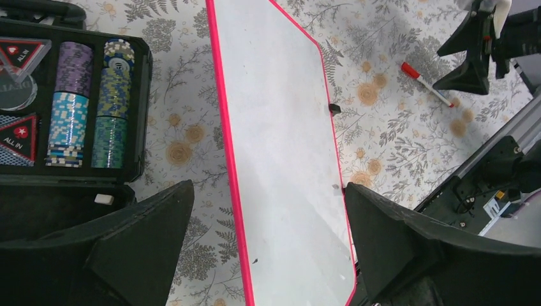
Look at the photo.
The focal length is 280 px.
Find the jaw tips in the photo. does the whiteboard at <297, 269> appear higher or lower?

Lower

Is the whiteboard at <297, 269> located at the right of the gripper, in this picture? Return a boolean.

True

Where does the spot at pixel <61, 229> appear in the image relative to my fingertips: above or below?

Below

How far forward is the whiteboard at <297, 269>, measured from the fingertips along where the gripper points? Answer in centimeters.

1

